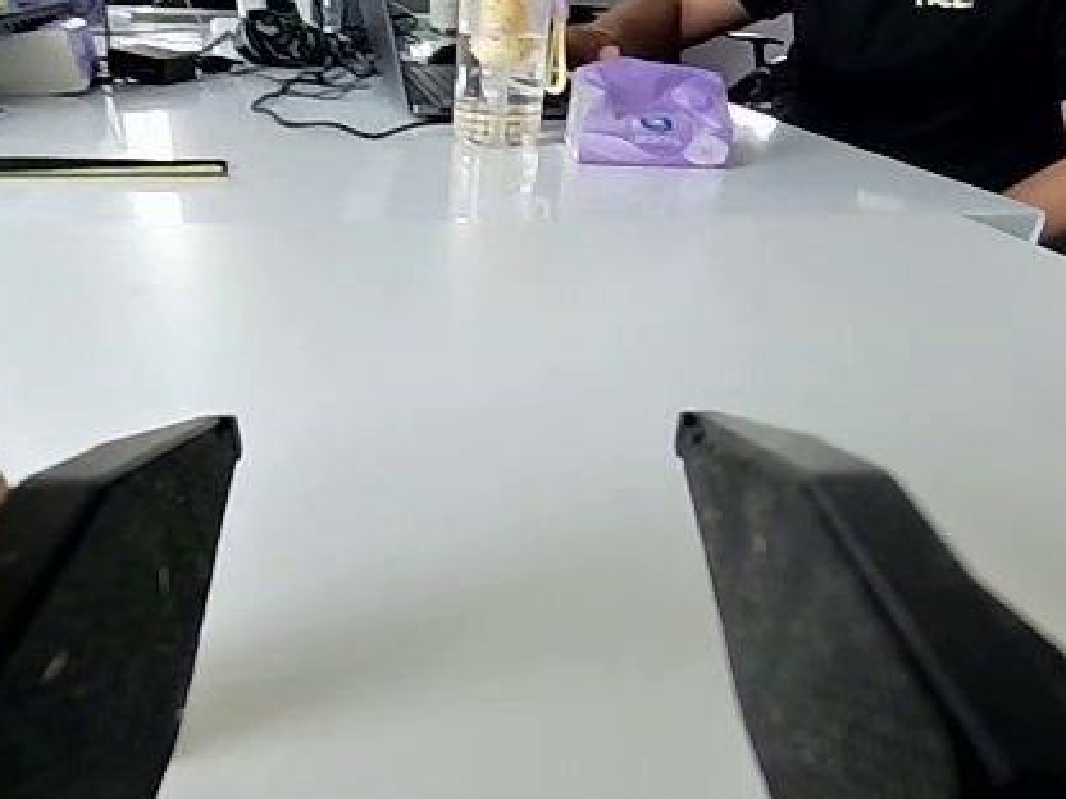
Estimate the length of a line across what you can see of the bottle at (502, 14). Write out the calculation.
Actual size ≈ 8.5 cm
Edges: (458, 12), (563, 17)
Size in the image = √((563 − 458)² + (17 − 12)²) = 105 px
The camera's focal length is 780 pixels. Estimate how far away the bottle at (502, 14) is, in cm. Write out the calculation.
Depth = focal length × actual size ÷ size in the image = 780 × 8.5 ÷ 105 = 63.1 cm
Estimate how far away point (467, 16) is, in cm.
62.9
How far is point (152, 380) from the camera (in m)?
0.275
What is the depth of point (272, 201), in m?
0.478
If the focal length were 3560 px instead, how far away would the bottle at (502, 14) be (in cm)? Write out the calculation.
Depth = focal length × actual size ÷ size in the image = 3560 × 8.5 ÷ 105 = 288.2 cm
